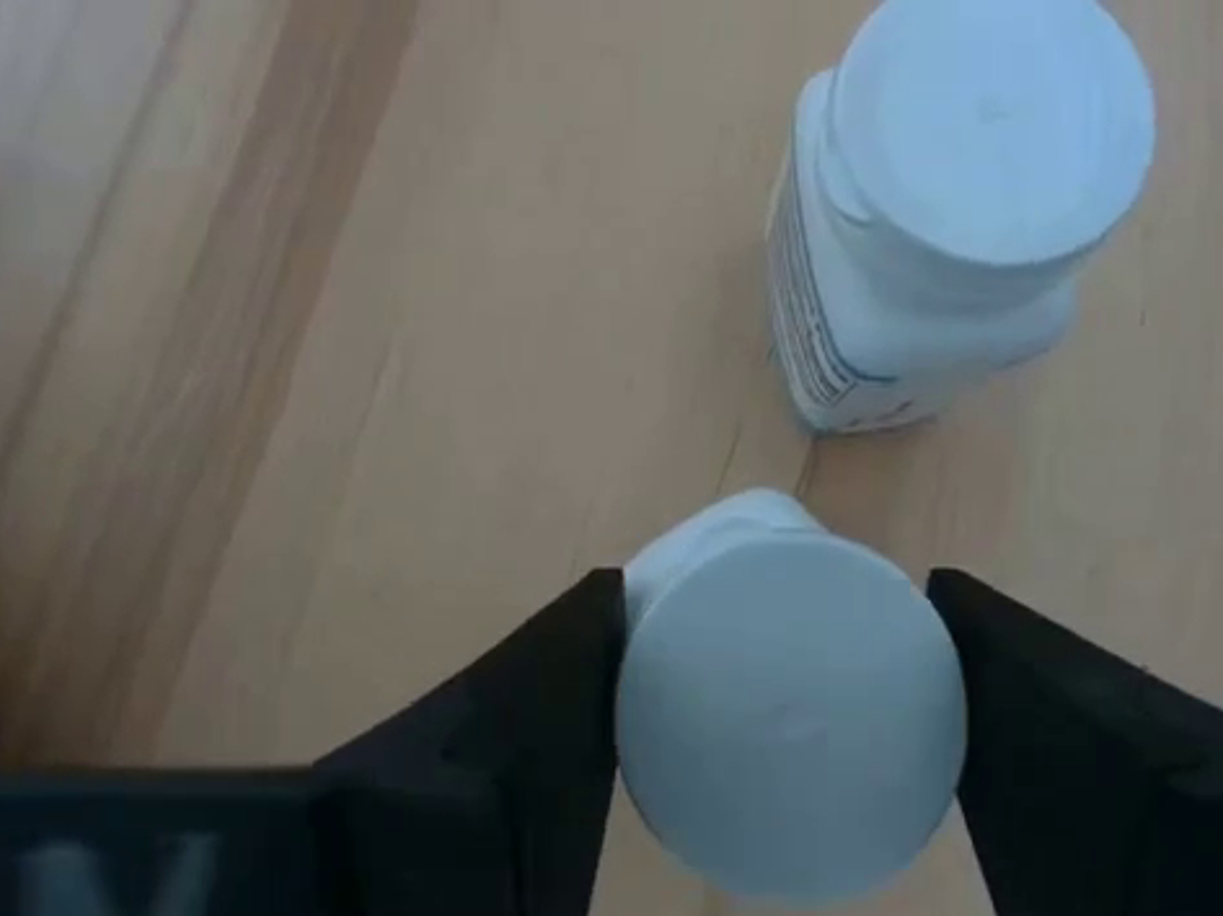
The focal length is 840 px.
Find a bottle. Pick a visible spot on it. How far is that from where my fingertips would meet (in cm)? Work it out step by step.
Where the fingertips would meet: pixel (786, 620), depth ~ 11.0 cm
Bottle: pixel (787, 697), depth ~ 8.6 cm
Forward = object depth - fingertip depth = 8.6 - 11.0 = -2.4 cm
Right of the fingertips ~ -0.2 cm
Down from the fingertips ~ 0.4 cm
Distance = sqrt(forward**2 + right**2 + down**2) = sqrt((-2.4)**2 + (-0.2)**2 + 0.4**2) = 2.4 cm
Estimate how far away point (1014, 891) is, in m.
0.081
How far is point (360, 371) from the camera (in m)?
0.175
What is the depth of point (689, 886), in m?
0.165
